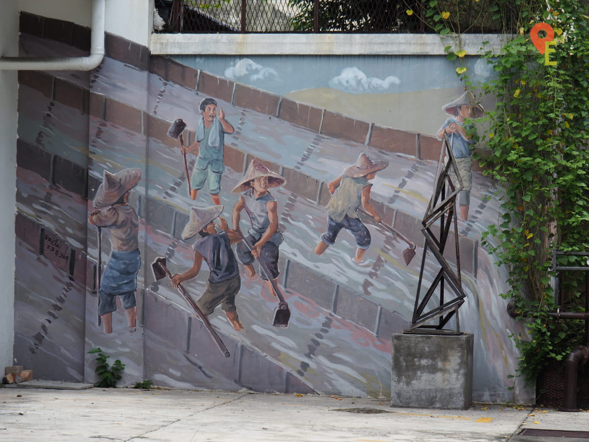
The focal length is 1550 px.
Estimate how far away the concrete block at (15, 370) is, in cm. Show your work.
Endpoints: (4, 370), (24, 369)
Real size ≈ 23.6 cm
Size in the image = sqrt((24 - 4)^2 + (370 - 369)^2) = 20 px
Depth = focal length * real size / size in the image = 1550 * 23.6 / 20 = 1829.0 cm
